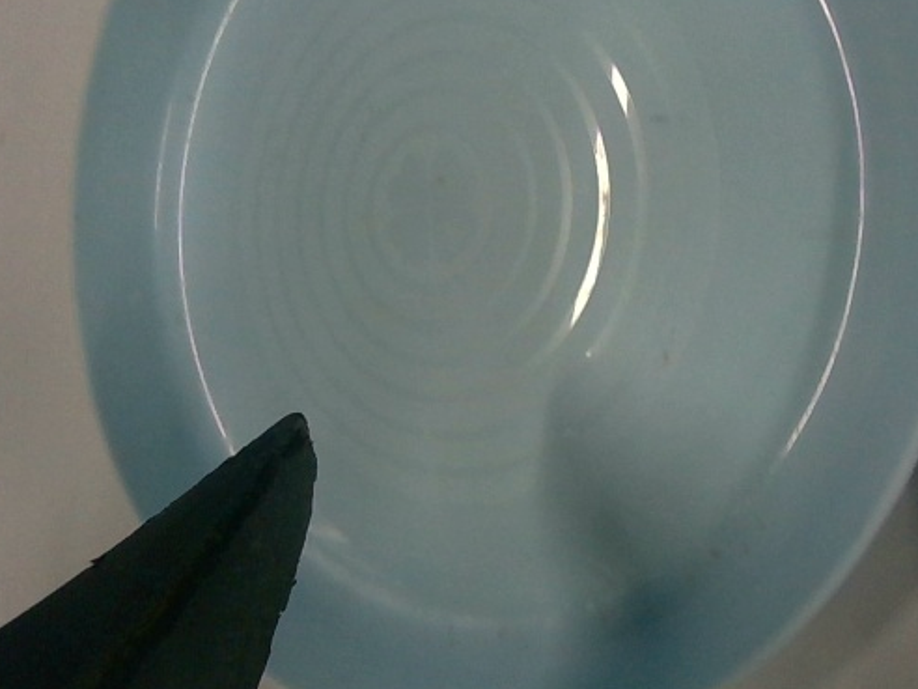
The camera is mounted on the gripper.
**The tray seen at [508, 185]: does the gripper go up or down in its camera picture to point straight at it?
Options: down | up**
up

